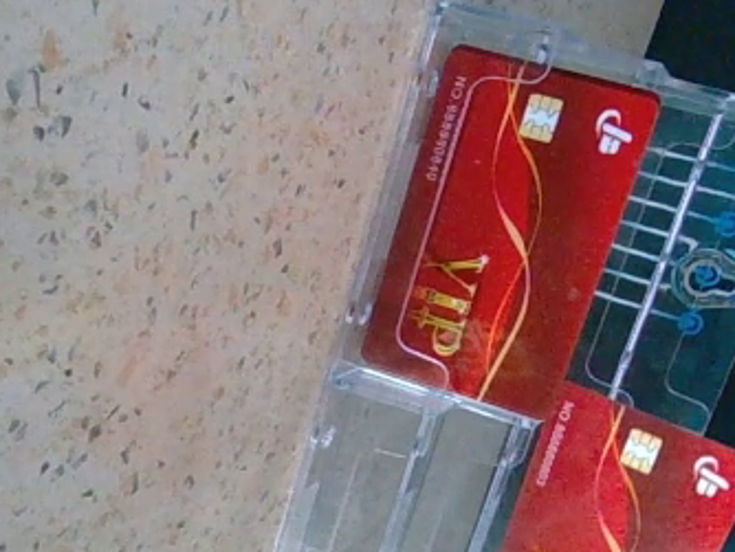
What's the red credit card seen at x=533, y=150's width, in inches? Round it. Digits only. 2
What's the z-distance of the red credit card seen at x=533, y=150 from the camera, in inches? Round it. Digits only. 8
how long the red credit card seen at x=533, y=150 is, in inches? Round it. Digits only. 3
